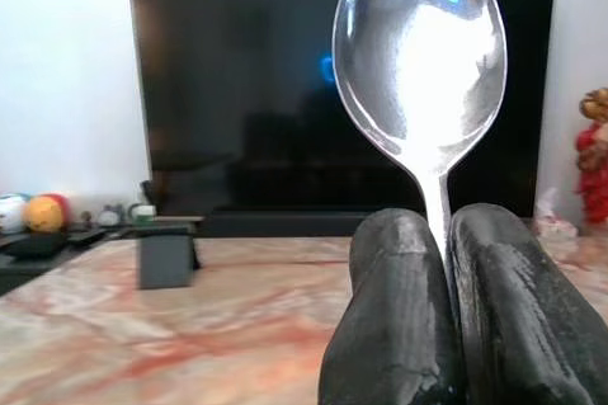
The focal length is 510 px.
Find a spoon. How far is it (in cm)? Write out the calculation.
Location: (420, 50)
Endpoints: (344, 104), (500, 104)
Apparent size = 500 - 344 = 156 px
Actual size ~ 3.6 cm
Distance = focal length * actual size / apparent size = 510 * 3.6 / 156 = 11.8 cm
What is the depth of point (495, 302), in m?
0.067
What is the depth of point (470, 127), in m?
0.116
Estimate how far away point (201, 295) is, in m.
0.629
